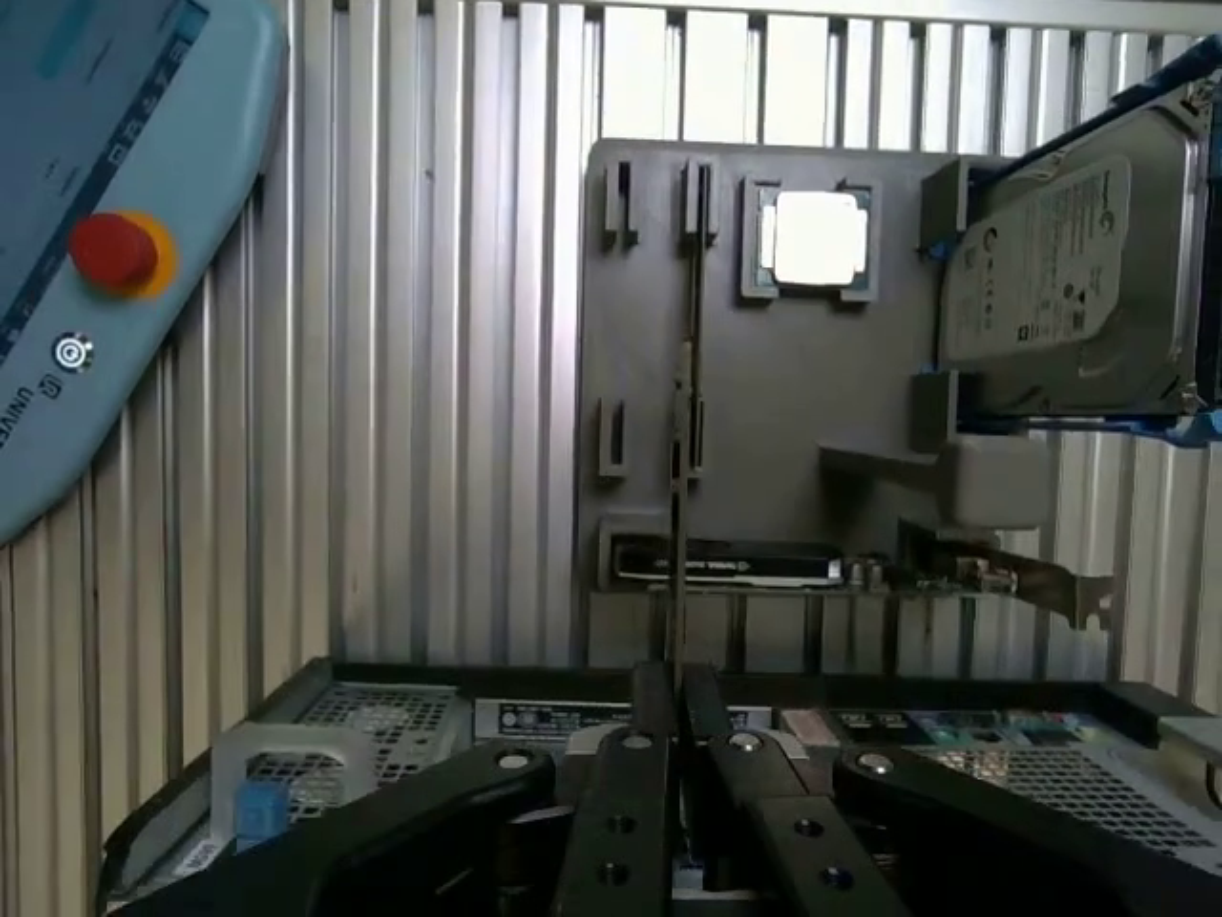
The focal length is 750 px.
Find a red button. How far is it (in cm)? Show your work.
Pixel: (111, 249)
Edge pixels: (98, 214), (127, 285)
Size in pixels = √((127 - 98)² + (285 - 214)²) = 77 px
Actual size ≈ 3.0 cm
Depth = focal length × actual size / size in pixels = 750 × 3.0 / 77 = 29.2 cm
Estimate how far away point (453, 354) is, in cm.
36.3
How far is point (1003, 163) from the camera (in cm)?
31.8
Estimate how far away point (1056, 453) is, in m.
0.380
